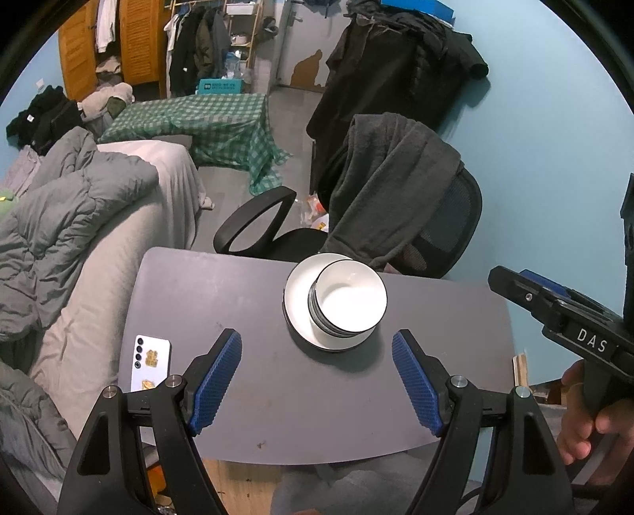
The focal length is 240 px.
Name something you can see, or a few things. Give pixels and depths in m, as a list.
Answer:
- grey fleece garment [392,186]: 0.550 m

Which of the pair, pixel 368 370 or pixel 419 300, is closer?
pixel 368 370

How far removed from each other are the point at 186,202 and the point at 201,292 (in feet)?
2.639

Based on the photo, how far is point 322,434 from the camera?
0.330m

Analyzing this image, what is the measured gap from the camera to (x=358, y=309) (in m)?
0.344

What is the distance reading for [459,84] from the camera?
0.626 meters

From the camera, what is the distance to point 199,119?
107.1 centimetres

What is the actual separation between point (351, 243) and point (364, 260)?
0.062 meters

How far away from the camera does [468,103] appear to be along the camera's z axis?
2.118 feet

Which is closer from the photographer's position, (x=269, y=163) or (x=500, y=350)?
(x=500, y=350)

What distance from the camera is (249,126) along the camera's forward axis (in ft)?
3.817

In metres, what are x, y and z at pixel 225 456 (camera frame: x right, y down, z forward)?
(-0.143, 0.297, 0.278)

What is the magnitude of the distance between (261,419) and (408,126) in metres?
0.650

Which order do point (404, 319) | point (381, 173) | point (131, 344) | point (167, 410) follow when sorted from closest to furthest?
1. point (167, 410)
2. point (131, 344)
3. point (404, 319)
4. point (381, 173)

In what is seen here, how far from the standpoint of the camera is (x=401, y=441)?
1.127 ft

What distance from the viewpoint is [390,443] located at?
0.340m

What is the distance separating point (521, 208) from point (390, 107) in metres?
0.618

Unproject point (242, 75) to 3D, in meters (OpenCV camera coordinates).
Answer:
(-0.544, -1.410, 1.309)
